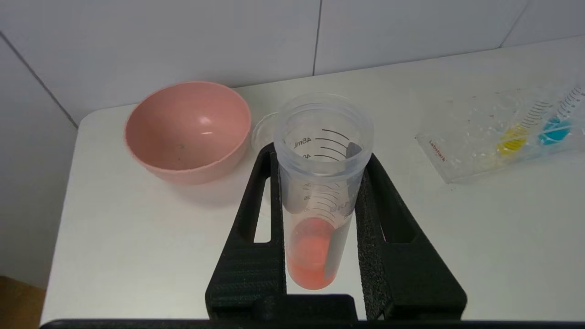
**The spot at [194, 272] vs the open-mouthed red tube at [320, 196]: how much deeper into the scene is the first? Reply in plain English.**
by 22.5 cm

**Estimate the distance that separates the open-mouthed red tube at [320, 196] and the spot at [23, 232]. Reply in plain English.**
That's roughly 83.6 cm.

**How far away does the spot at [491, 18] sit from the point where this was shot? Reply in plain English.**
That's 53.7 cm.

